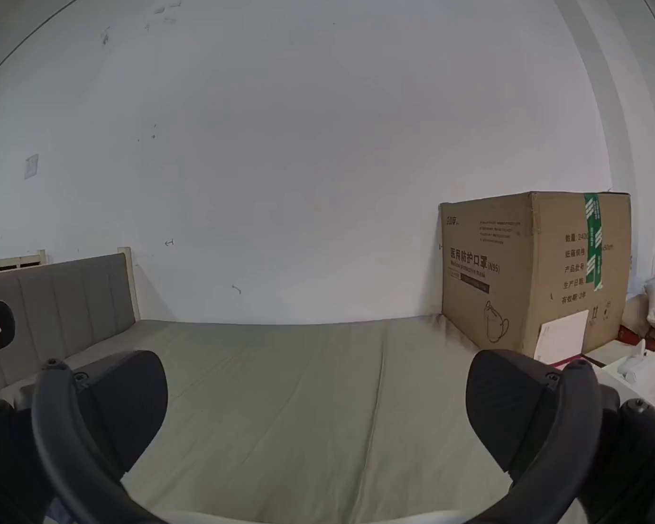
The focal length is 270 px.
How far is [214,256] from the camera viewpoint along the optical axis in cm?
115.7

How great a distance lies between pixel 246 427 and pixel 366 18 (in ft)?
5.54

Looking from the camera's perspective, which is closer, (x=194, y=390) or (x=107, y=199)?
(x=194, y=390)

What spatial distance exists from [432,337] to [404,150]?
78.2 cm

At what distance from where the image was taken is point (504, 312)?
2.202 feet

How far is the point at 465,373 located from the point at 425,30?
59.56 inches

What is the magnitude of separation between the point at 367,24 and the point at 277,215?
1.07 metres

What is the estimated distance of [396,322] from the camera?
1128mm

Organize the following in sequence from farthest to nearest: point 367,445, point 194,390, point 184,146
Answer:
point 184,146 > point 194,390 > point 367,445

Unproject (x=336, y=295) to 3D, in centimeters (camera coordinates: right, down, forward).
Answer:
(4.0, 14.8, 117.7)

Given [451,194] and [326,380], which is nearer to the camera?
[326,380]

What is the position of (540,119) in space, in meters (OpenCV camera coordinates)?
(1.164, -0.709, 1.010)

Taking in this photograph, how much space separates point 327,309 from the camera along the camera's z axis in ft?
3.89

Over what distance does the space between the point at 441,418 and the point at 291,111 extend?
122.6 cm

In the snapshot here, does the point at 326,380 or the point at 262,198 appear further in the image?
the point at 262,198

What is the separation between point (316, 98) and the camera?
3.434 ft

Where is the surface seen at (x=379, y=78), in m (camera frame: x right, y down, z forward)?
(0.252, -0.827, 1.026)

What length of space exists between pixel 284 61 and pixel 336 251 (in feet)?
3.05

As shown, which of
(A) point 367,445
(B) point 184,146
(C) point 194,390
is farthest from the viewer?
(B) point 184,146

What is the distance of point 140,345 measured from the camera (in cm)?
88.4

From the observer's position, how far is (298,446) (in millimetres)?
468

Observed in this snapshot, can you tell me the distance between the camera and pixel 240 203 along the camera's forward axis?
112.2cm

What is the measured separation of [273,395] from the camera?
65.4 cm
